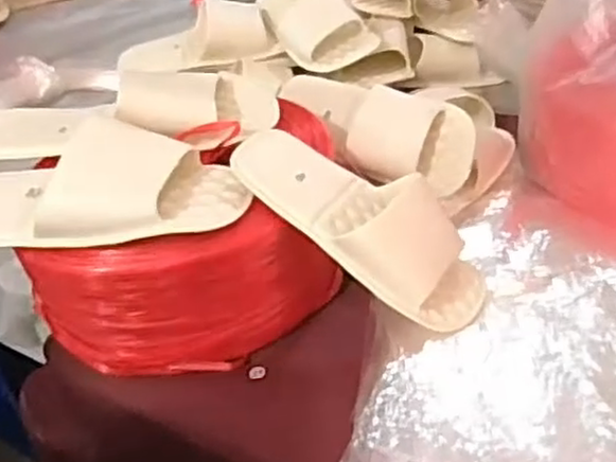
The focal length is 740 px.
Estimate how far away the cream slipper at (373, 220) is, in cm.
60.0
